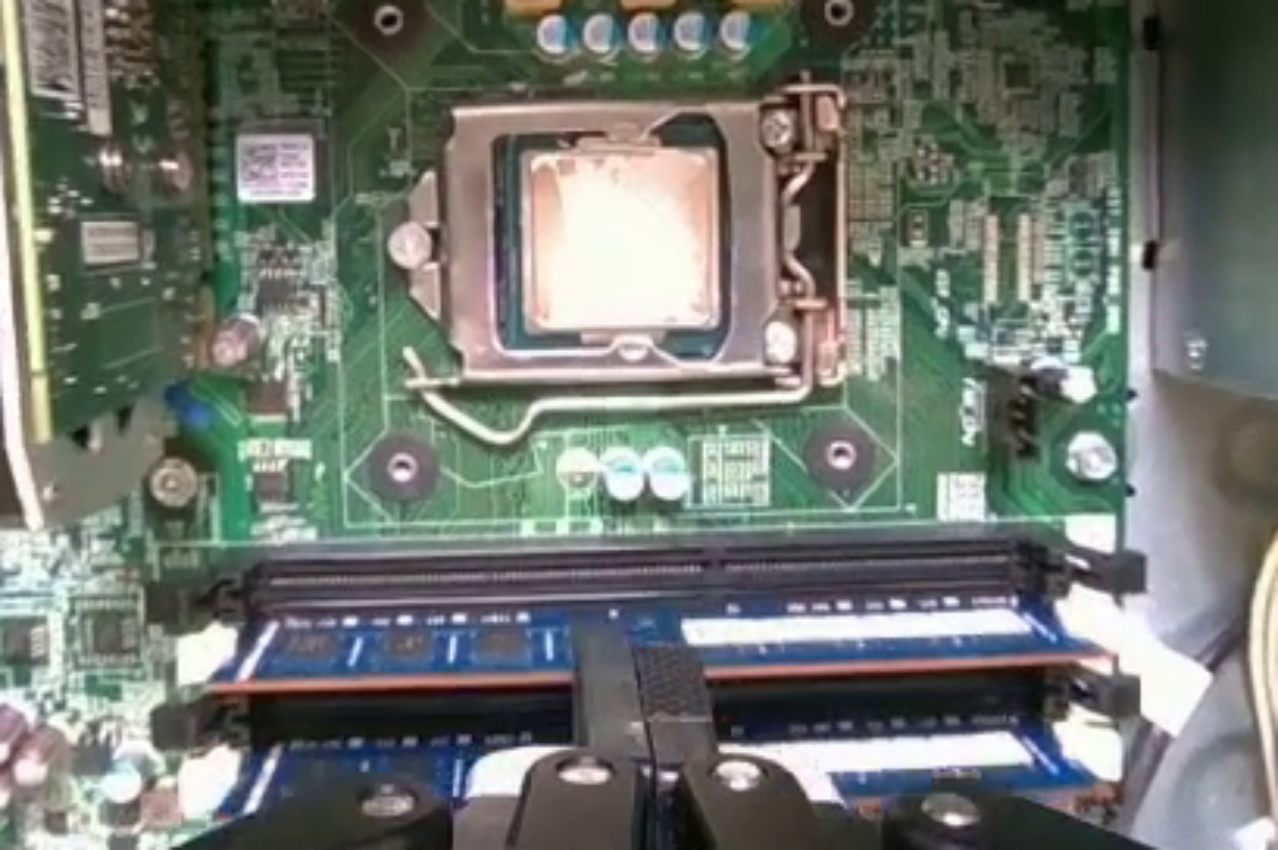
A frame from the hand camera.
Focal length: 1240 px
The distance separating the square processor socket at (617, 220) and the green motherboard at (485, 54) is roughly 35 mm.
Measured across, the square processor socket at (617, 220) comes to 33 mm.
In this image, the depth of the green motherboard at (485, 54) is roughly 205 mm.
